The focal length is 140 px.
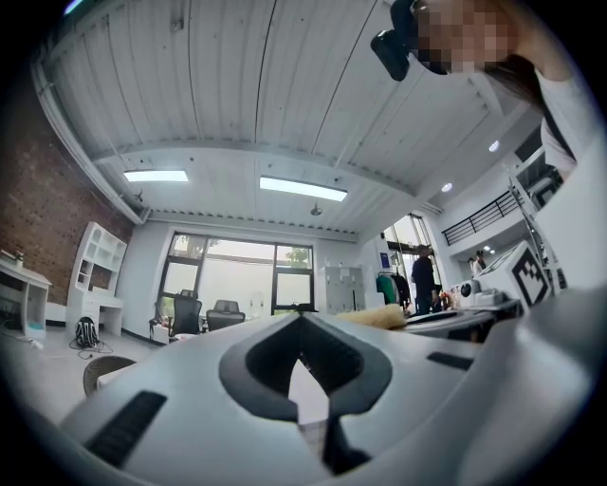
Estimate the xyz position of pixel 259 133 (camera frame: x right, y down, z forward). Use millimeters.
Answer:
(-481, -1271, 1391)

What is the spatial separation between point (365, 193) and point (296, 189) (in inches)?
52.82

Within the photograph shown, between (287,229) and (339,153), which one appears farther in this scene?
(287,229)

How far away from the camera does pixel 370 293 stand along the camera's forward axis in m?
2.712

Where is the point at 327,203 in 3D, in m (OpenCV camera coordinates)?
(0.513, -0.744, 2.650)

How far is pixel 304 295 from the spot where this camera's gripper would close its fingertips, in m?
3.237

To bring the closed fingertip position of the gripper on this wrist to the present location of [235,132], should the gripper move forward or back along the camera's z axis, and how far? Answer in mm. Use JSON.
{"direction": "forward", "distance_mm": 1231}

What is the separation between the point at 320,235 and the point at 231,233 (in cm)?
204.7

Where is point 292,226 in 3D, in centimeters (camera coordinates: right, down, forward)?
(-19.4, -37.9, 333.1)

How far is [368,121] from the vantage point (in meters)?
1.222

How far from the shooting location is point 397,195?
2323mm

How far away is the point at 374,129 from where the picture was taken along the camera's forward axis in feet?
4.288

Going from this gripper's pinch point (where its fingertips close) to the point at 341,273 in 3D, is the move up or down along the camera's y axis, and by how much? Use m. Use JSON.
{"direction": "down", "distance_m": 0.578}

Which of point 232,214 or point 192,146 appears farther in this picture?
point 232,214

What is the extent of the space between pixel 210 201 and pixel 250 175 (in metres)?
1.138

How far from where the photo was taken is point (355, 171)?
68.99 inches

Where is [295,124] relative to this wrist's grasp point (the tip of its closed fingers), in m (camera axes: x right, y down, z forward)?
(-0.067, -1.359, 1.210)

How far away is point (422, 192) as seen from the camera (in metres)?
1.921

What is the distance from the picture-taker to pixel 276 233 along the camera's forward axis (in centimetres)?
327.2

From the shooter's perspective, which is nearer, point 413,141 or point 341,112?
point 341,112

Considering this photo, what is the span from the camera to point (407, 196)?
2.030 metres

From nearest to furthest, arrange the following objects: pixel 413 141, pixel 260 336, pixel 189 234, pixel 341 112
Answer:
pixel 260 336 < pixel 341 112 < pixel 413 141 < pixel 189 234

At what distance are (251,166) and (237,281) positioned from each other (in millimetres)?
2312

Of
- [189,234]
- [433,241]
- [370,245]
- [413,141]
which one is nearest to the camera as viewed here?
[413,141]

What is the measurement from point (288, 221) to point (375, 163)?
2.083 metres

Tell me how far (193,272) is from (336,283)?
3.059 m

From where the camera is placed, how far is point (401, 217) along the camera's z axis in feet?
7.847
